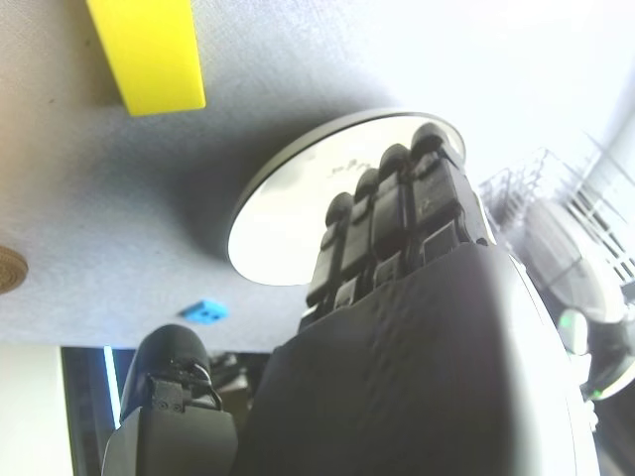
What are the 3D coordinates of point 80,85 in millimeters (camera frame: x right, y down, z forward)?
(-100, -65, 124)

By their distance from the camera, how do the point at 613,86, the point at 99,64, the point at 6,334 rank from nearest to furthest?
the point at 99,64
the point at 6,334
the point at 613,86

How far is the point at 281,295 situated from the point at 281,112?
0.25 metres

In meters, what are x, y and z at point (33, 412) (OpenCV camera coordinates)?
(-0.402, 0.208, 0.414)

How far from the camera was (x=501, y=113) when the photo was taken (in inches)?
10.68

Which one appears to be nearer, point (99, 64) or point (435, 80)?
point (99, 64)

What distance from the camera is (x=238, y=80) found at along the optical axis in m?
0.15

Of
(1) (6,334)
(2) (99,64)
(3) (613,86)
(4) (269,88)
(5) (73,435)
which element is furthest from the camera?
(5) (73,435)

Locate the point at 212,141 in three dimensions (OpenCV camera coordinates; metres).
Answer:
(-0.067, -0.059, 0.172)

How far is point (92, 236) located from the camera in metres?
0.19

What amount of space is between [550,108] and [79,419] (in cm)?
68.7

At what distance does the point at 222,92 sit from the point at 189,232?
107mm

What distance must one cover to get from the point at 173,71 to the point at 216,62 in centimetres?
2.6

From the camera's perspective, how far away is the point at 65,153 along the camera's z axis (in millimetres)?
143

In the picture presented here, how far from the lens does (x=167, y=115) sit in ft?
0.49

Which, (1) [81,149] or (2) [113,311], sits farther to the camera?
(2) [113,311]

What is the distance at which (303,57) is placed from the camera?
0.16 meters

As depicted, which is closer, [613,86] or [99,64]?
[99,64]

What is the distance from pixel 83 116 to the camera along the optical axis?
134 mm

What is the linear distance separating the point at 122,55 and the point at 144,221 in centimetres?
11.2

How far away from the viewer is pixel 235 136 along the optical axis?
0.580ft

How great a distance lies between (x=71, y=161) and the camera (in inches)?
5.79

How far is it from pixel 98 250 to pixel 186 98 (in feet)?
0.42
